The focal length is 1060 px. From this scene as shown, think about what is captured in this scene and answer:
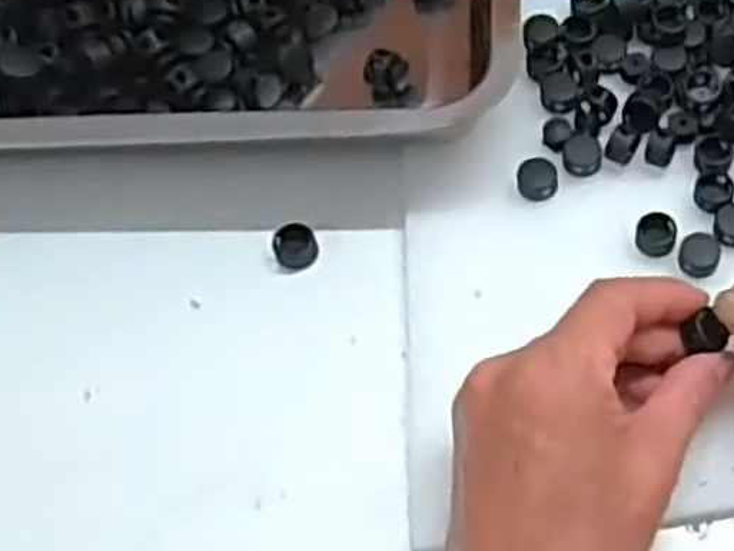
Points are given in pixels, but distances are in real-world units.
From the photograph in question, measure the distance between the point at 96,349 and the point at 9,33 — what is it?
6.09 inches

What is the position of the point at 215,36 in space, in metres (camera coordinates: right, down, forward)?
(-0.063, -0.106, 0.498)

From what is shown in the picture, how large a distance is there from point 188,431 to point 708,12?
0.941 ft

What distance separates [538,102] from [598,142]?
3.5 cm

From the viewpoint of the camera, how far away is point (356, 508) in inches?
16.08

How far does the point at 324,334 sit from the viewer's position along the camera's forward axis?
44.5 centimetres

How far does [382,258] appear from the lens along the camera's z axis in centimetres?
45.2

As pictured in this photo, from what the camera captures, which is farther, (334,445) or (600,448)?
(334,445)

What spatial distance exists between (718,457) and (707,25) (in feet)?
0.672

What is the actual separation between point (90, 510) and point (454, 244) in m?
0.165

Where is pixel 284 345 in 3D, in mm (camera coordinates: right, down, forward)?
(-29, 27, 446)

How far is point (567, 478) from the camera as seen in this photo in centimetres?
32.6

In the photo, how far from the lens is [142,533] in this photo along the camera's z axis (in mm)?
426

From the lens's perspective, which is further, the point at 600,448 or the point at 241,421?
the point at 241,421

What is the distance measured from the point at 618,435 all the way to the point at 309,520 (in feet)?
0.427

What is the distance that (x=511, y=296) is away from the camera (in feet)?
1.399

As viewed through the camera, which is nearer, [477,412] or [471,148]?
[477,412]

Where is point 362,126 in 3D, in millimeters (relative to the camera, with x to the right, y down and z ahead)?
(0, -60, 438)

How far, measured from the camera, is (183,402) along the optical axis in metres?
0.443

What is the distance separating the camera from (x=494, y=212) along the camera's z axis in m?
0.445

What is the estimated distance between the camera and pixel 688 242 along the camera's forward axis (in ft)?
1.372
